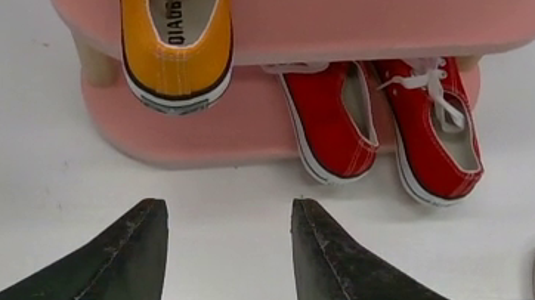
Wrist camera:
Prompt: Asked to hand over the left-hand one of the two as seen in the picture, which would you give, the red sneaker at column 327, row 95 or the shoe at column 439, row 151?
Response: The red sneaker.

Prompt: Which image direction, left or right, takes a centred tool toward the shoe?
Response: Right.

Prompt: If the gripper and the red sneaker were listed in the camera's left-to-right order, would the red sneaker come first?
Response: No.

Prompt: Suppose the image is mirrored top-to-bottom; is the shoe then positioned higher in it than the red sneaker?
Response: Yes.

